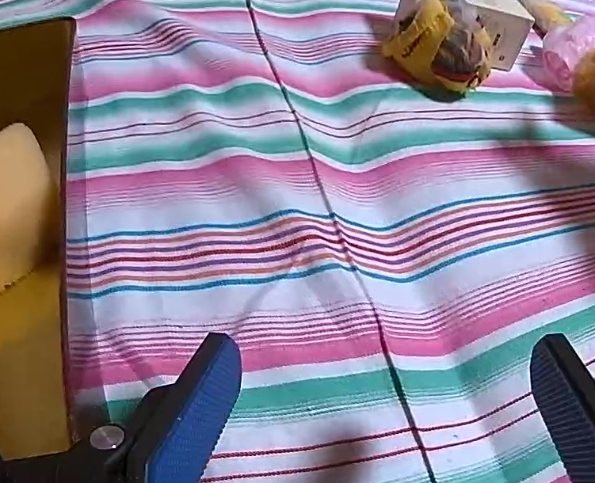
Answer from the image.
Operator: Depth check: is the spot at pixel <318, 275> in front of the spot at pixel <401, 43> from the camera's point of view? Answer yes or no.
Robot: Yes.
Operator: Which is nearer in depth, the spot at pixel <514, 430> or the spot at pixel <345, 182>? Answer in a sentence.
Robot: Between the spot at pixel <514, 430> and the spot at pixel <345, 182>, the lens is nearest to the spot at pixel <514, 430>.
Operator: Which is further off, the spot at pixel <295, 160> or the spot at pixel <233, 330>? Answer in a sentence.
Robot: In terms of distance to the camera, between the spot at pixel <295, 160> and the spot at pixel <233, 330> the larger belongs to the spot at pixel <295, 160>.
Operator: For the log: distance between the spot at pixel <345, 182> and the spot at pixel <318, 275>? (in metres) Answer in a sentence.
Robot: Taking depth into account, the spot at pixel <345, 182> and the spot at pixel <318, 275> are 0.066 m apart.
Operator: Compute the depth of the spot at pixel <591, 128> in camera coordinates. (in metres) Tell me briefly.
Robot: The depth of the spot at pixel <591, 128> is 0.315 m.
